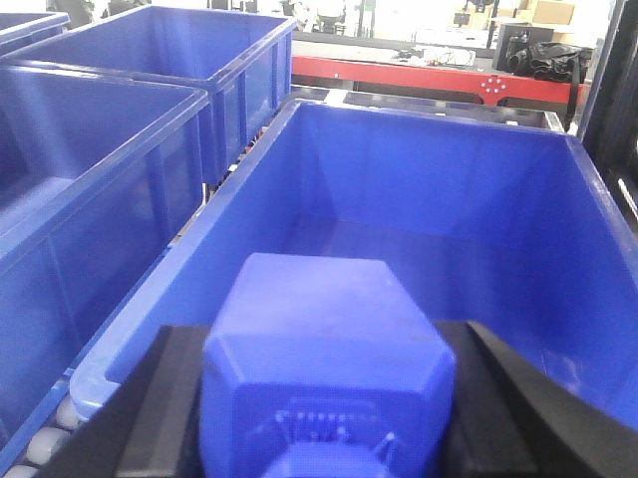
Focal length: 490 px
measured distance point column 21, row 180 to the open bin near column 450, row 199	25 inches.
measured depth of the open bin near column 450, row 199	26 inches.
point column 21, row 180 distance from viewpoint	30 inches.
more distant: point column 53, row 226 or point column 27, row 46	Point column 27, row 46.
farther of point column 279, row 283 and point column 30, row 459	Point column 30, row 459.
measured depth of point column 318, row 270	4 inches.
point column 27, row 46 to point column 30, row 459 straight line	25 inches.
